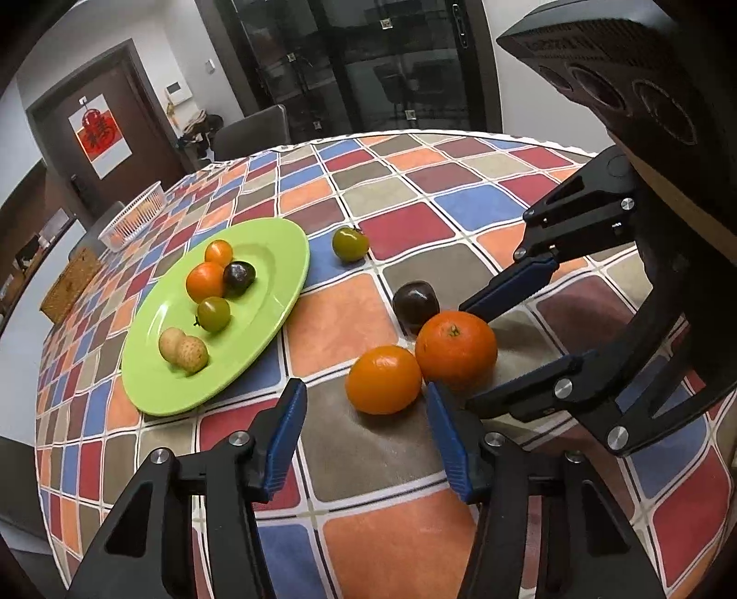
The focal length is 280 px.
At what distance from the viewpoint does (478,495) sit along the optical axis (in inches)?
2.39

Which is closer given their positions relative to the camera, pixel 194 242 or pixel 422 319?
pixel 422 319

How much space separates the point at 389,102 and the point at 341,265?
1332 millimetres

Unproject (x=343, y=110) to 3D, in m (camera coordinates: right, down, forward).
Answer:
(-0.121, -1.123, 1.279)

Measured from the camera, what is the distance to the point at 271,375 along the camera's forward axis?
170 millimetres

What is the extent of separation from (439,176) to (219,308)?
0.257 metres

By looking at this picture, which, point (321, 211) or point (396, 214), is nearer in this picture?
point (396, 214)

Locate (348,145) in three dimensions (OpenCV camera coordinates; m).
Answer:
(-0.029, -0.291, 0.431)

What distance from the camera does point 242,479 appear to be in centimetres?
6.1

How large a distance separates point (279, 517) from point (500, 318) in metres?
0.164

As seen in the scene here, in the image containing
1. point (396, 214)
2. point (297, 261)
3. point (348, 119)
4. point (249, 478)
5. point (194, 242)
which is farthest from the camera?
point (348, 119)

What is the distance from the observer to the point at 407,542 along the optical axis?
0.307 ft

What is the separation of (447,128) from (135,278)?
1.321m

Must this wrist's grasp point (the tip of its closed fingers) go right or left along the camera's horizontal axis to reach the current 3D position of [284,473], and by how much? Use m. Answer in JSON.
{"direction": "left", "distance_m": 0.026}

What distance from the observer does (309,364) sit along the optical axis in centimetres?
16.9

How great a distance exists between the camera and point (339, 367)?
162mm

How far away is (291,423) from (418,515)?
0.071 metres

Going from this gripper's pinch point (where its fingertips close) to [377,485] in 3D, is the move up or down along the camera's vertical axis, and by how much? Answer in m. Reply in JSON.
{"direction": "down", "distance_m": 0.046}

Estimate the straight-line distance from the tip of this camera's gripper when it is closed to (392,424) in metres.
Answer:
0.025

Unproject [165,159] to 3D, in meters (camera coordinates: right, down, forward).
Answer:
(-1.633, -1.253, 1.628)

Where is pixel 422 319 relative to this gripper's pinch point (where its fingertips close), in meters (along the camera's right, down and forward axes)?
(0.031, -0.031, 0.023)

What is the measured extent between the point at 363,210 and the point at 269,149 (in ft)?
1.693

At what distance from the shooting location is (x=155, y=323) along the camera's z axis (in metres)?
0.232

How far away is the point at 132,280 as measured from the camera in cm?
36.5

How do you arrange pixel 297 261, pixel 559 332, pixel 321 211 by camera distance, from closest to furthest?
pixel 559 332
pixel 297 261
pixel 321 211

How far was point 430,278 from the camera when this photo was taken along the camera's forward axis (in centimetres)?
18.7

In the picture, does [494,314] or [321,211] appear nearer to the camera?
[494,314]
